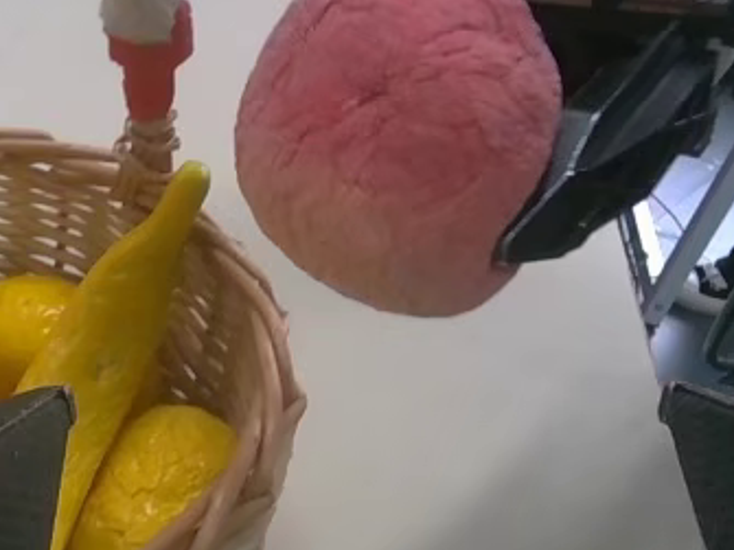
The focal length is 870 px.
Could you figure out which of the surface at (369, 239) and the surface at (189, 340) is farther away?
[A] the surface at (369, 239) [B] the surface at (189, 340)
B
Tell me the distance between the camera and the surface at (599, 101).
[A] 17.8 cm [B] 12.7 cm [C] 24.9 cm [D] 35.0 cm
A
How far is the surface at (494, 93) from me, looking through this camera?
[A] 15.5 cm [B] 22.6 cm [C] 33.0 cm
A
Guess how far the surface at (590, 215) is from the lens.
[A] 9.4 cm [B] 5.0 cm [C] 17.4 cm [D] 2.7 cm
C
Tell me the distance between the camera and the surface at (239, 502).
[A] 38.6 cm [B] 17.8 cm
B
